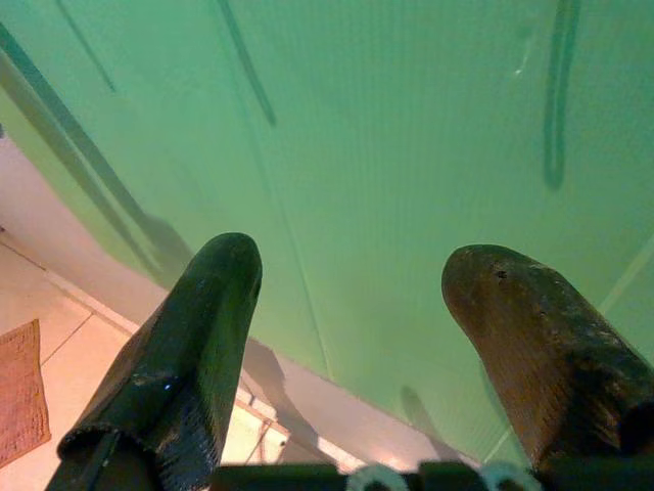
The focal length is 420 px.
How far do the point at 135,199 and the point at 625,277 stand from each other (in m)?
0.263

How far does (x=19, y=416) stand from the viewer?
0.852 meters

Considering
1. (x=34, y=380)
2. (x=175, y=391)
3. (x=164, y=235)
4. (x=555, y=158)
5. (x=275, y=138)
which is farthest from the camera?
(x=34, y=380)

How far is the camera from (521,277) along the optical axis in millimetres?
74

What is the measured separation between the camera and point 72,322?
3.176 feet

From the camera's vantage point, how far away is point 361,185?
0.161 m

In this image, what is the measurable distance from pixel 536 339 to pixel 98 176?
29.1 centimetres

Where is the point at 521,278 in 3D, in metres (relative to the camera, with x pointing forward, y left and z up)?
(0.074, -0.038, -0.007)

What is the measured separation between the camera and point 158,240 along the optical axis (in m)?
0.296

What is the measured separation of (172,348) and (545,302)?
6.0 cm

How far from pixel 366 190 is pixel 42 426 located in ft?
3.173

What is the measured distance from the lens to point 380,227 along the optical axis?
16.9cm

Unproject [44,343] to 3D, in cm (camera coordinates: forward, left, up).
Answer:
(94.7, 61.9, -24.2)

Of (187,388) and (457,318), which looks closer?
(187,388)

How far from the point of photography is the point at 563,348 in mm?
61

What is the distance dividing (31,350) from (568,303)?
1.148m

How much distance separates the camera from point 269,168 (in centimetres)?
18.0

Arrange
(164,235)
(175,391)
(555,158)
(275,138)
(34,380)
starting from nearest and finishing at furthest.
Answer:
(175,391) → (555,158) → (275,138) → (164,235) → (34,380)

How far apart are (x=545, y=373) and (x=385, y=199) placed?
0.335 feet

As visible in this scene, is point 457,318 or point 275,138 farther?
point 275,138

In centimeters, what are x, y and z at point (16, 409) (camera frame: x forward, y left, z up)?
(86.3, 61.9, -35.9)

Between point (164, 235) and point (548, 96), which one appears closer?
point (548, 96)

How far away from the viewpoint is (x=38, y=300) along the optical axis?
3.383 ft
